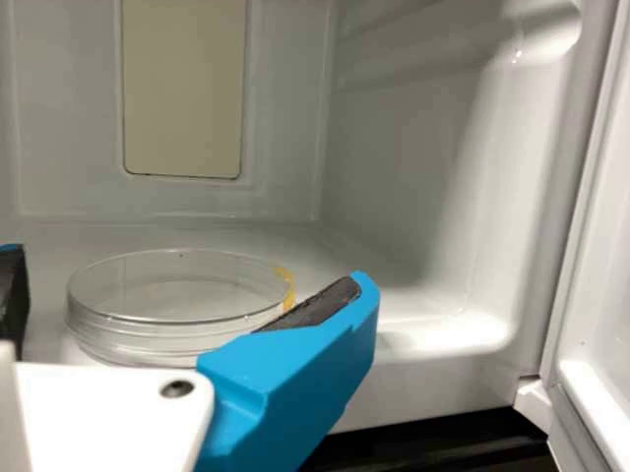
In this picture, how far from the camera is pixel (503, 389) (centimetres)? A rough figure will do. The camera sees pixel (503, 389) at a depth of 15cm.
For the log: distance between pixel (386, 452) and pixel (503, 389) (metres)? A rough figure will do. Straight-line distance, pixel (386, 452) to pixel (503, 389): 0.04m.
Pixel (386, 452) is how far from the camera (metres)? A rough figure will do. The distance from the camera to pixel (386, 452) is 0.14m.
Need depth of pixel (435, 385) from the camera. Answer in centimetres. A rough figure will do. Pixel (435, 385) is at a depth of 14cm.
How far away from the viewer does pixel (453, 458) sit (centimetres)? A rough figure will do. Relative to the camera, pixel (453, 458) sits at a depth of 14cm.
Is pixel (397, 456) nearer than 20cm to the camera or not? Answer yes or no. Yes
